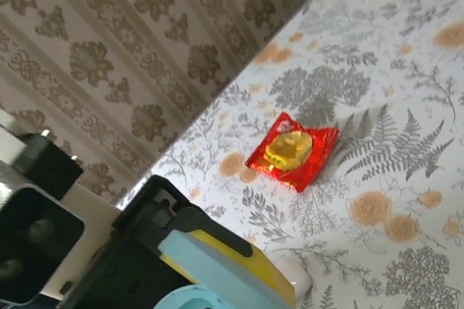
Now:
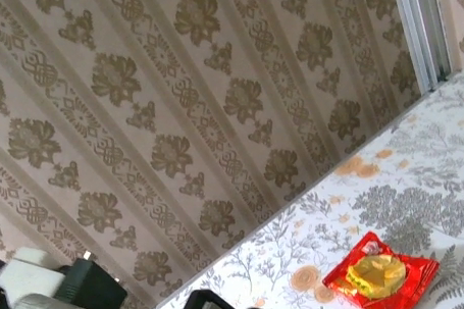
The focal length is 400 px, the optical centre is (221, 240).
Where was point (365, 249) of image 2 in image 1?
[279, 128]
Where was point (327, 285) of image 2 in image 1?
[250, 166]
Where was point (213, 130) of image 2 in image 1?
[128, 31]
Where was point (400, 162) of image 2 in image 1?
[310, 43]
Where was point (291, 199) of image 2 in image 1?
[216, 94]
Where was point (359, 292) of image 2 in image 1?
[275, 167]
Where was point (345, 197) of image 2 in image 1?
[262, 84]
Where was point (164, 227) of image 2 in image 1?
[98, 138]
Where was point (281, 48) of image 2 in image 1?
out of view
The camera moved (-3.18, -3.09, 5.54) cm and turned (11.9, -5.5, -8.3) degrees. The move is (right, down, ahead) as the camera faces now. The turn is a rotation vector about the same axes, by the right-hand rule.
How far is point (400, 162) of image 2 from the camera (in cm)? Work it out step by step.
Same point in image 1: (310, 43)
Lens distortion: small
Corrected for the turn = (310, 43) rotated by (-11.9, 5.5, 8.3) degrees = (364, 150)
Disparity in x = 364 - 400 = -36 px
Pixels from centre = 364 - 221 = 143 px
Depth = (focal length * move right - pixels from centre * move ahead) / disparity = (400 * (-3.18) - 143 * 5.54) / (-36) = (-1272 - 792.22) / (-36) = -2064.22 / (-36) = 57.3 cm
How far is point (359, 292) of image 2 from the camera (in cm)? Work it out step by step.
Same point in image 1: (275, 167)
Lens distortion: small
Corrected for the turn = (275, 167) rotated by (-11.9, 5.5, 8.3) degrees = (318, 261)
Disparity in x = 318 - 359 = -41 px
Pixels from centre = 318 - 221 = 97 px
Depth = (focal length * move right - pixels from centre * move ahead) / disparity = (400 * (-3.18) - 97 * 5.54) / (-41) = (-1272 - 537.38) / (-41) = -1809.38 / (-41) = 44.1 cm
